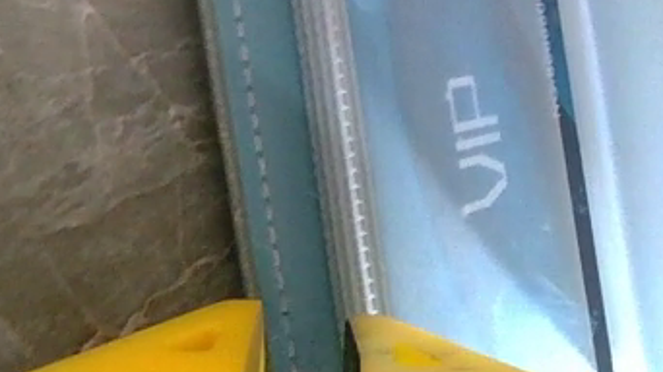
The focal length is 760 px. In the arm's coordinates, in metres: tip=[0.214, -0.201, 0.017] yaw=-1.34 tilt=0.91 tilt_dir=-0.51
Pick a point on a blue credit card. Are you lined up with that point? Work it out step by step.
Blue credit card: pixel (468, 173)
Going straight down, the gripper lands at: (285, 355)
Offset right in the picture ≈ 0.030 m
Offset up in the picture ≈ 0.024 m
Picture right, in the arm's axes = (cos(yaw), sin(yaw)) = (cos(-1.34), sin(-1.34)) = (0.229, -0.973)
Picture up, in the arm's axes = (-sin(yaw), cos(yaw)) = (0.973, 0.229)
Move = offset right · picture right + offset up · picture up = 0.030 · (0.229, -0.973) + 0.024 · (0.973, 0.229) = (0.030, -0.024) m
Goal = tip + move = (0.214, -0.201) + (0.030, -0.024) = (0.244, -0.225) m
Length of the move = √(0.030² + (-0.024)²) = 0.038 m
Lined up (within 0.02 m)? 0.038 ≥ 0.02, so no
